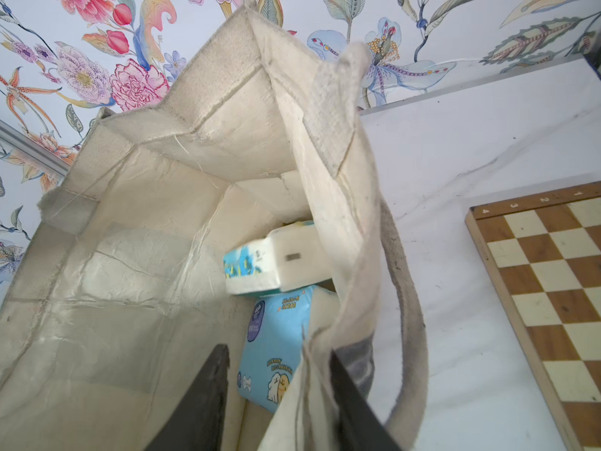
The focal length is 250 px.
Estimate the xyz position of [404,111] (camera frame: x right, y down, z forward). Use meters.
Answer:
(0.172, -0.180, 0.444)

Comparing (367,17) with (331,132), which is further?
(367,17)

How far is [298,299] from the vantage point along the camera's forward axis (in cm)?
23.4

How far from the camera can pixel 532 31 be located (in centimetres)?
40.2

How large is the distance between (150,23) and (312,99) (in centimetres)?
45.2

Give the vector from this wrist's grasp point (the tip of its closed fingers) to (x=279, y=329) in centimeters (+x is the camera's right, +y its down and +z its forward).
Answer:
(-1.0, 4.3, 14.3)

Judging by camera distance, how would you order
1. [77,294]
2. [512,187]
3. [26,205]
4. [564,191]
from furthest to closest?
[26,205] → [512,187] → [564,191] → [77,294]

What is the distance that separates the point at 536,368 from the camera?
0.834ft

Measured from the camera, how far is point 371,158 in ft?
0.35

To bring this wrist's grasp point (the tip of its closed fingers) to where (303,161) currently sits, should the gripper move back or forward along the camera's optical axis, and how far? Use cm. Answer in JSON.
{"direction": "forward", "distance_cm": 4.2}

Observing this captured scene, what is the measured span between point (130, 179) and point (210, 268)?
0.472 ft

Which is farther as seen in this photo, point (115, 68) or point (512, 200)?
point (115, 68)

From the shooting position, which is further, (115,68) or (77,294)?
(115,68)

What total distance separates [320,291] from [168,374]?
0.621ft

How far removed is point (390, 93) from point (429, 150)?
14.9 cm

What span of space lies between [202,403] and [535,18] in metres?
0.57

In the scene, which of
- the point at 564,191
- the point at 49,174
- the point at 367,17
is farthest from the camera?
the point at 49,174

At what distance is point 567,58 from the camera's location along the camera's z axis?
0.41 meters

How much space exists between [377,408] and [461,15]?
0.50 m

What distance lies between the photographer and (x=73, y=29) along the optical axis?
0.39 metres

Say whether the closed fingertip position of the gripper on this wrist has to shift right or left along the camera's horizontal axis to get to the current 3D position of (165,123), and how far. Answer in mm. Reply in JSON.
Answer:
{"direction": "left", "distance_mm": 85}

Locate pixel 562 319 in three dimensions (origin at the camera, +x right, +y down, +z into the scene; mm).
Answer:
(224, 76, 251)

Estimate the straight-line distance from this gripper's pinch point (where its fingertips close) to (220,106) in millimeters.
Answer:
142

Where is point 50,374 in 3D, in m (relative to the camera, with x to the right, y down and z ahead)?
(-0.207, 0.116, 0.189)

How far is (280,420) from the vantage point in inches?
3.03

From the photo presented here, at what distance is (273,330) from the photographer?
24.7 centimetres

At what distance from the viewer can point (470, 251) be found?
0.32m
